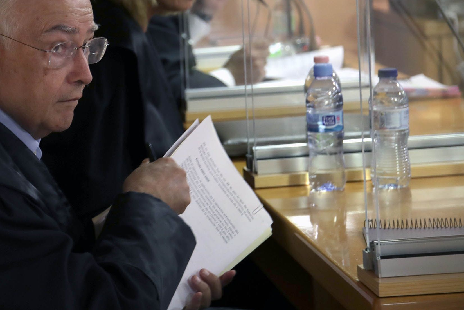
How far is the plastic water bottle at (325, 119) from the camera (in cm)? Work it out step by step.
Opposite edges: (323, 62), (327, 191)
Physical size ~ 18.6 cm
Size in the image = sqrt((327 - 323)**2 + (191 - 62)**2) = 129 px
Focal length ~ 2850 px
Distance = focal length * physical size / size in the image = 2850 * 18.6 / 129 = 410.9 cm
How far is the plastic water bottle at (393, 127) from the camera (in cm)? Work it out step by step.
Opposite edges: (391, 67), (390, 188)
Physical size ~ 16.2 cm
Size in the image = sqrt((391 - 390)**2 + (188 - 67)**2) = 121 px
Distance = focal length * physical size / size in the image = 2850 * 16.2 / 121 = 381.6 cm
